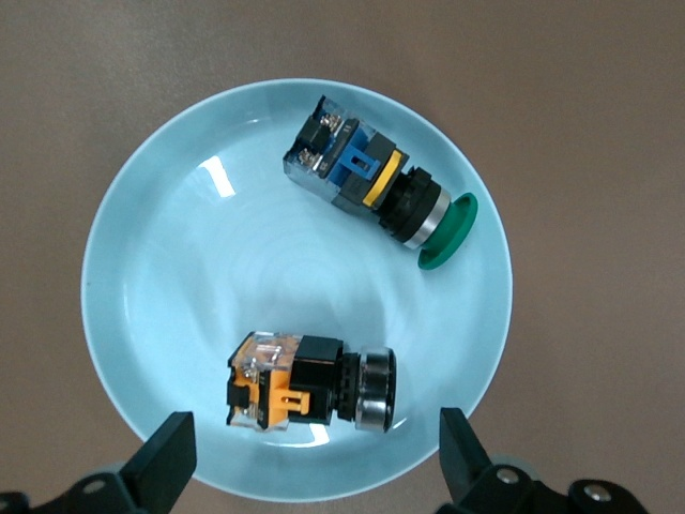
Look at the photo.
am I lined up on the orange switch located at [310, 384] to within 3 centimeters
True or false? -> True.
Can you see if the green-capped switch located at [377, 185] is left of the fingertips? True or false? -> False.
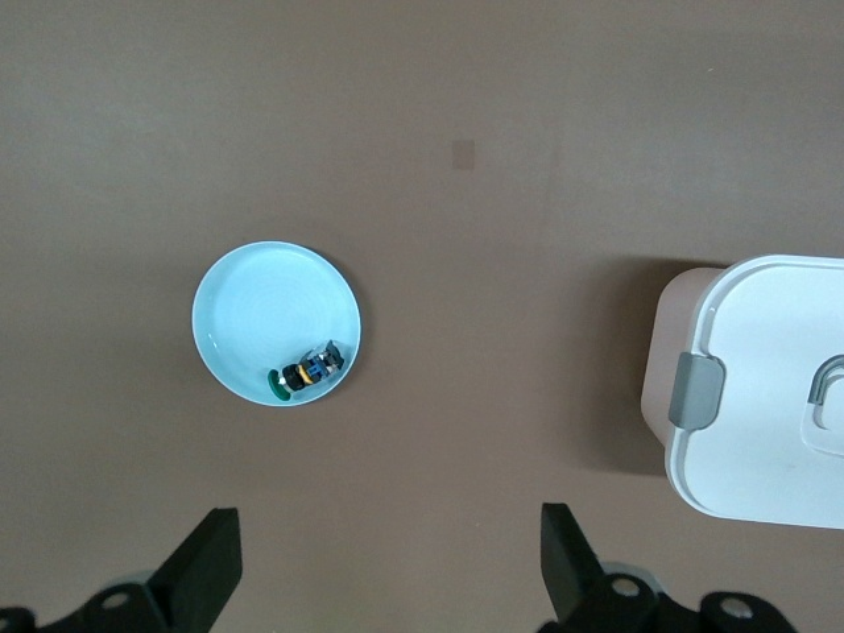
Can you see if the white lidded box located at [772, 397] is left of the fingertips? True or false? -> False.
